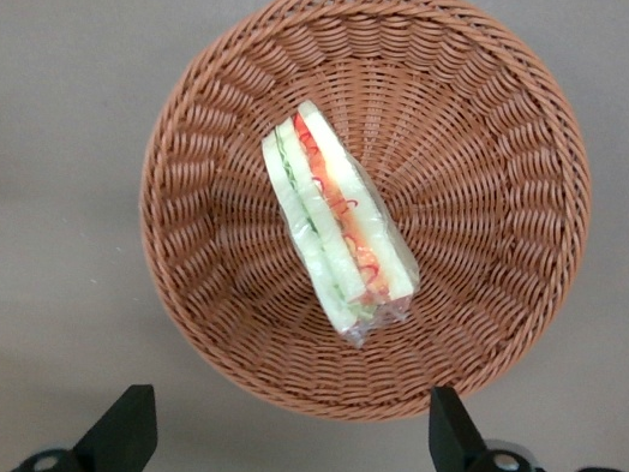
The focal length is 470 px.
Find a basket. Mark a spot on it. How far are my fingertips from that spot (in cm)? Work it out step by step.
Where the fingertips would meet: at (296, 393), depth ≈ 16.3 cm
Basket: at (456, 120), depth ≈ 32.5 cm
Ahead = object depth - fingertip depth = 32.5 - 16.3 = 16.2 cm
Right of the fingertips ≈ 10.0 cm
Down from the fingertips ≈ -13.9 cm
Straight-line distance = sqrt(ahead^2 + right^2 + down^2) = sqrt(16.2^2 + 10.0^2 + (-13.9)^2) = 23.6 cm
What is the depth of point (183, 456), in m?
0.42
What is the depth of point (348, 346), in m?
0.38
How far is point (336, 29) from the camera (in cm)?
28.4
